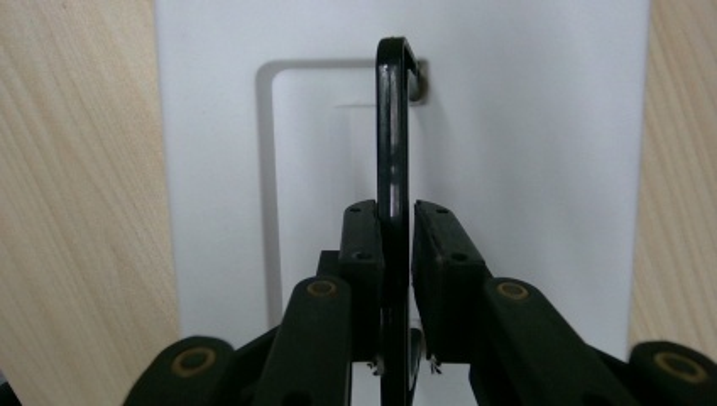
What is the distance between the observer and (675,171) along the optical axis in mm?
169

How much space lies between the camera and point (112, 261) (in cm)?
15.5

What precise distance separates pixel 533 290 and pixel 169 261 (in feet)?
0.47

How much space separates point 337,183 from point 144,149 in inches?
3.22

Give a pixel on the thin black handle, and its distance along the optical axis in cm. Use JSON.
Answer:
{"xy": [391, 127], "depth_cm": 8.8}

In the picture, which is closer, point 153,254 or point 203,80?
point 203,80

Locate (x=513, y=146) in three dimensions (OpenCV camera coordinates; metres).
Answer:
(0.057, -0.021, 0.135)

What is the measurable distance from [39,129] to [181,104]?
0.07 meters

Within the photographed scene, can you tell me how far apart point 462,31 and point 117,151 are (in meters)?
0.14

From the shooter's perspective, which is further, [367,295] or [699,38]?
[699,38]

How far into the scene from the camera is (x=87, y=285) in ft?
0.51

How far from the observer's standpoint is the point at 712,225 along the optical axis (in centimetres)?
17.4

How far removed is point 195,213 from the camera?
0.13m

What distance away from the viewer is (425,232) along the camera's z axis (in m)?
0.09

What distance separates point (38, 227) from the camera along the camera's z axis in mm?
151

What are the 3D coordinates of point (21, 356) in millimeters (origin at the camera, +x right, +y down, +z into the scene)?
(-145, 66, 157)

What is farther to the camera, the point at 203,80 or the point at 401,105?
the point at 203,80

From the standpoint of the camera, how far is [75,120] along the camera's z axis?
147 millimetres
